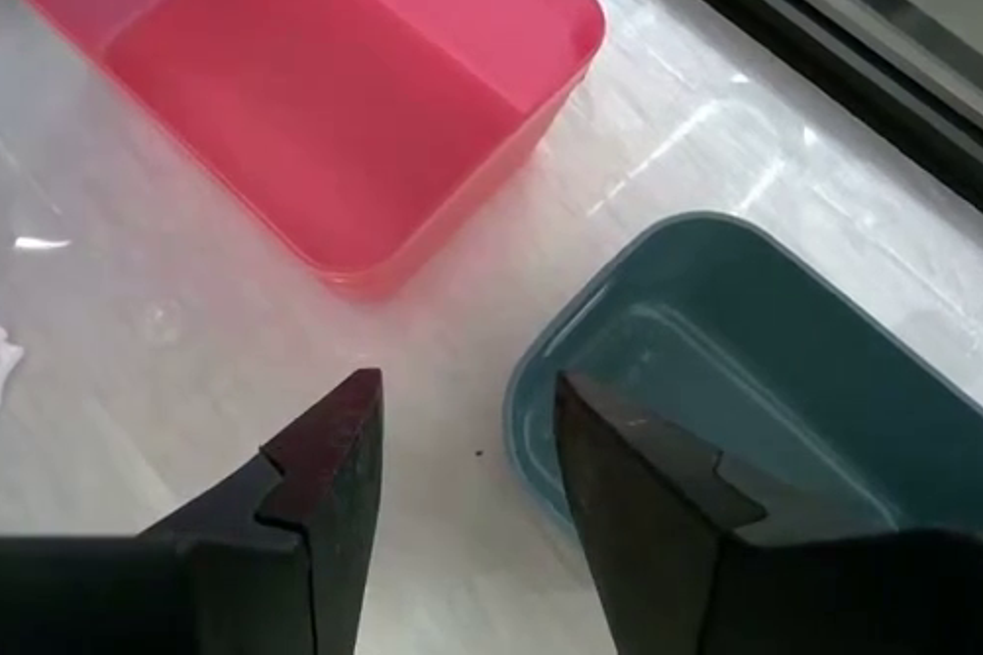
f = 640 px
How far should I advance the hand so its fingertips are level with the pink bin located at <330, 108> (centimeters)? Approx. 17.7 cm.
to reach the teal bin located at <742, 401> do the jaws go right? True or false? true
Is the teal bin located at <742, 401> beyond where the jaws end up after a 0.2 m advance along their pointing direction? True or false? false
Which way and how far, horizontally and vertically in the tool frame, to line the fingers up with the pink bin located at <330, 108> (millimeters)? Aligning the claw with the pink bin located at <330, 108> in the gripper's own frame takes 50 mm left and 36 mm up.
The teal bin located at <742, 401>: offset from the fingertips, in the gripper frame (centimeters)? The gripper should go 10.4 cm right, 6.0 cm down and 10.6 cm forward.
